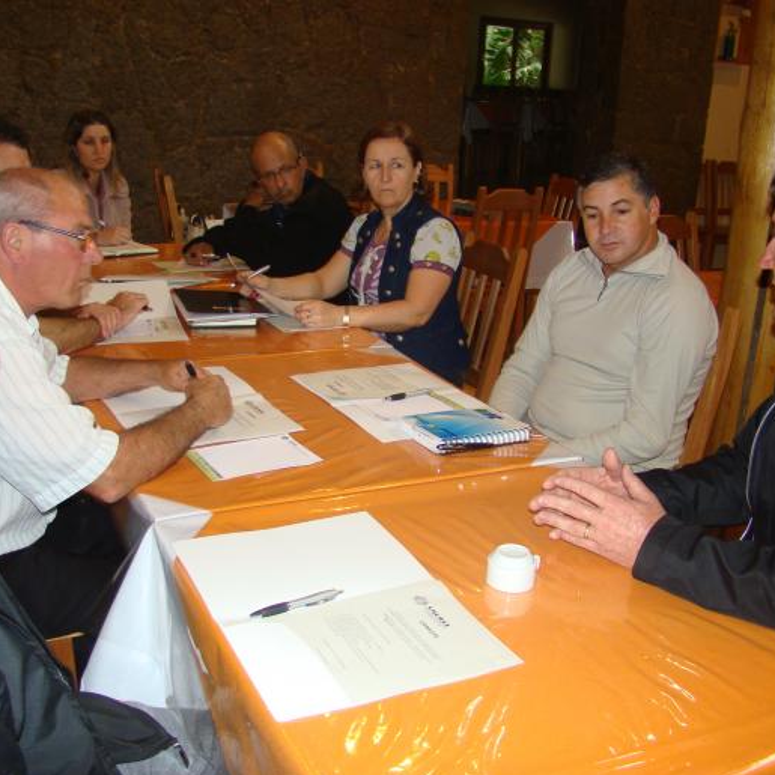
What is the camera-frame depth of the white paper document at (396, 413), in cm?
168.2
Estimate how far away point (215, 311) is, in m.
2.461
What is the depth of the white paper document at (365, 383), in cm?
186.7
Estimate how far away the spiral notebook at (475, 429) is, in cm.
152.7
